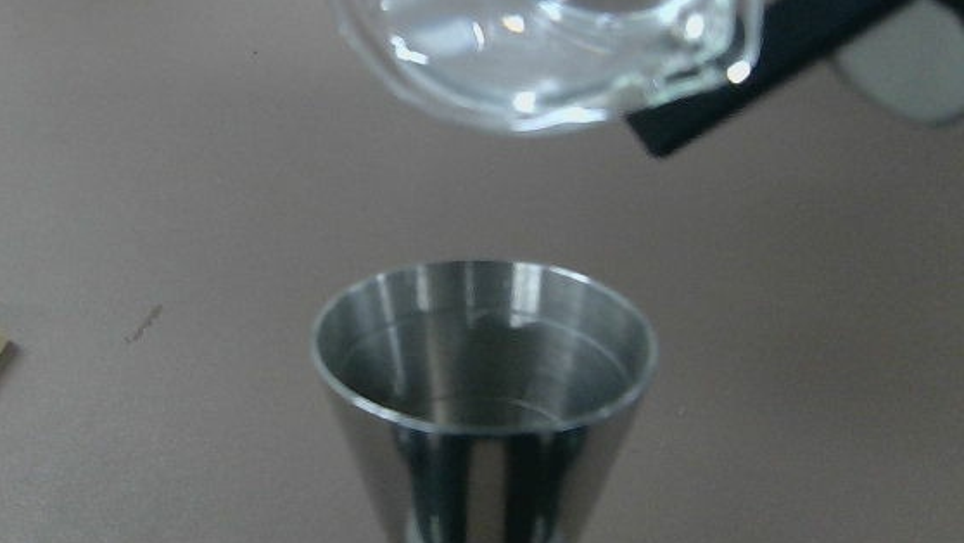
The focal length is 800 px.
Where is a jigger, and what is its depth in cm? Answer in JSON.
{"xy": [482, 415], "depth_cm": 13.7}
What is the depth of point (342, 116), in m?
0.464
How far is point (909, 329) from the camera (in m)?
0.314
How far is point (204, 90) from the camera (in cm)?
50.1
